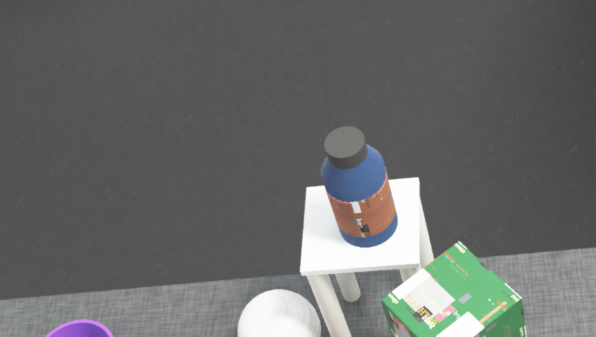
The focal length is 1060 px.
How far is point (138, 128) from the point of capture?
2.168m

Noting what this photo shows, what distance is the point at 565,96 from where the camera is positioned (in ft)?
6.450

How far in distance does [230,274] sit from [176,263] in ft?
0.362

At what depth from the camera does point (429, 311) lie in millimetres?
733

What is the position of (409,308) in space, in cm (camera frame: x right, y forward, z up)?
(7.8, 73.8, -9.8)

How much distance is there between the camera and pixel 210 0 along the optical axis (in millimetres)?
2372

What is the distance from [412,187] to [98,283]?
119.1 cm

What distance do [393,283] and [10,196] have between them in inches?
51.97

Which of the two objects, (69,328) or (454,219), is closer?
(69,328)

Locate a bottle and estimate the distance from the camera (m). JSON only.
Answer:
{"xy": [358, 189], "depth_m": 0.775}

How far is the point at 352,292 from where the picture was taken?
0.978m

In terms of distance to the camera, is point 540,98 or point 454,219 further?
point 540,98

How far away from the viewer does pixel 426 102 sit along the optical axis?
203.5 cm

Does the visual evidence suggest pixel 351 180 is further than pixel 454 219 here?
No

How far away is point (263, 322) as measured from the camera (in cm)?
91.0

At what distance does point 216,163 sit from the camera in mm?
2059

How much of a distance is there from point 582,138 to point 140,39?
39.23 inches

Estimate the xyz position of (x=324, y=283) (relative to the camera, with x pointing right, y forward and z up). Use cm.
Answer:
(2.1, 84.7, -9.3)
